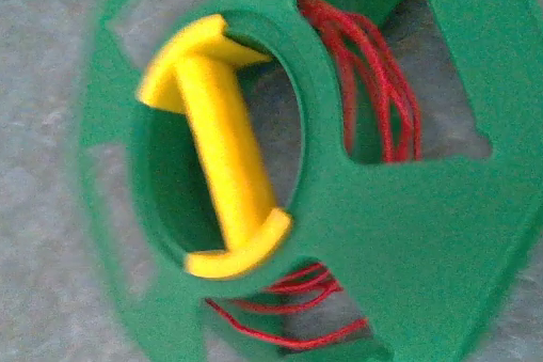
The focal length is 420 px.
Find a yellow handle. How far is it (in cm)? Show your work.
Pixel: (223, 153)
Endpoints: (189, 25), (256, 266)
Size in pixels = sqrt((256 - 189)^2 + (266 - 25)^2) = 250 px
Physical size ≈ 11.2 cm
Depth = focal length * physical size / size in pixels = 420 * 11.2 / 250 = 18.8 cm
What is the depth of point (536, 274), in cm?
20.1
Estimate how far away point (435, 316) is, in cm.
13.7
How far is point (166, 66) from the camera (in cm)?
19.8
